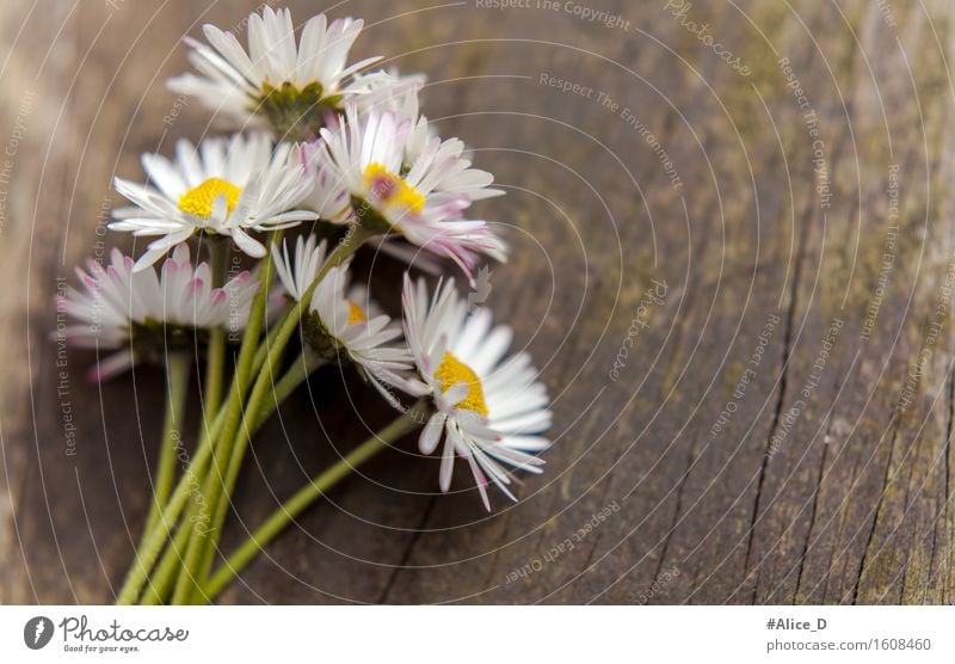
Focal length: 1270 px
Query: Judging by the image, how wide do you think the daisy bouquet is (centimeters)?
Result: approximately 6.1 cm
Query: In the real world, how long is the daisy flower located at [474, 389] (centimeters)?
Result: approximately 2.6 cm
